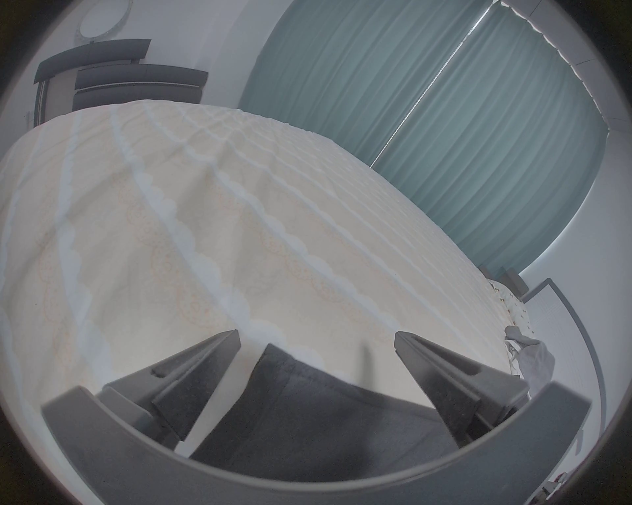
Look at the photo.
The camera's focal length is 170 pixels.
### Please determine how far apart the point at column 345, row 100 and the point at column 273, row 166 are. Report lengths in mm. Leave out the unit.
1407

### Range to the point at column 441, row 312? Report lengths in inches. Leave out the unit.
8.3

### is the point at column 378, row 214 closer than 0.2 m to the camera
No

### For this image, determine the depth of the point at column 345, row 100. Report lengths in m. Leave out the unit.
1.075

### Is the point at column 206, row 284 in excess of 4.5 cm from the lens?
Yes

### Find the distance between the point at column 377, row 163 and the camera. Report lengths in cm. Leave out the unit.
122.2

